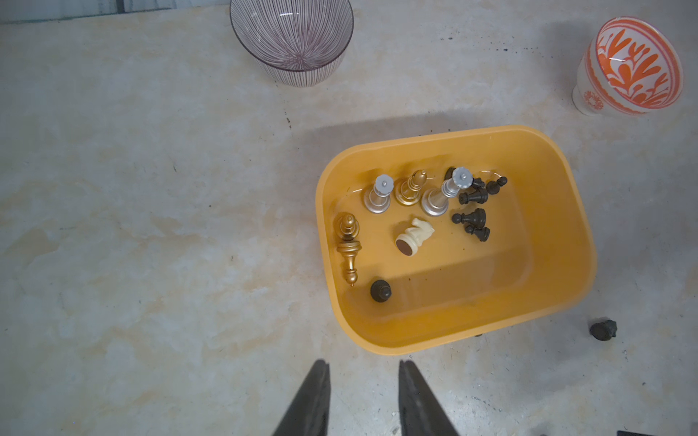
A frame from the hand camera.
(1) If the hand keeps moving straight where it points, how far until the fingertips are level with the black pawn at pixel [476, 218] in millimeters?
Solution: Something like 175 millimetres.
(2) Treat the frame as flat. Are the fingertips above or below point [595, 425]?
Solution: The fingertips appear above point [595, 425] in the frame.
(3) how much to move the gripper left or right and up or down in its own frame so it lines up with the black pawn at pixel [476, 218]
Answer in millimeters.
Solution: Move 130 millimetres to the right and 22 millimetres down.
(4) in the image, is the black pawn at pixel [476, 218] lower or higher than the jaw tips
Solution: The black pawn at pixel [476, 218] is higher in the image.
